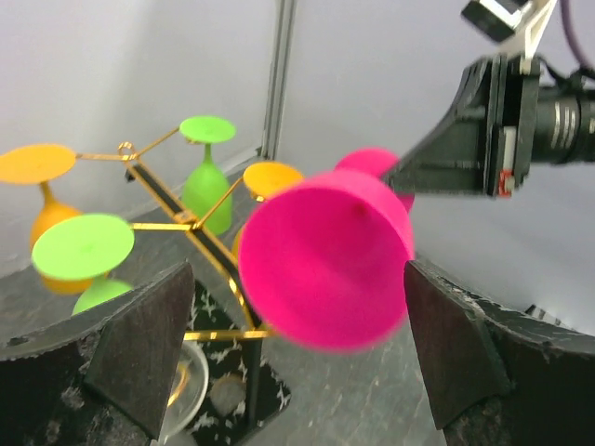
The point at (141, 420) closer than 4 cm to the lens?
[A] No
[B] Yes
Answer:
A
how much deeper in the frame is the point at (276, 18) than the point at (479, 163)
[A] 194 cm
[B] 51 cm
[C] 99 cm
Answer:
B
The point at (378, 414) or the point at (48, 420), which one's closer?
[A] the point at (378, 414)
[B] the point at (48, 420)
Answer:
B
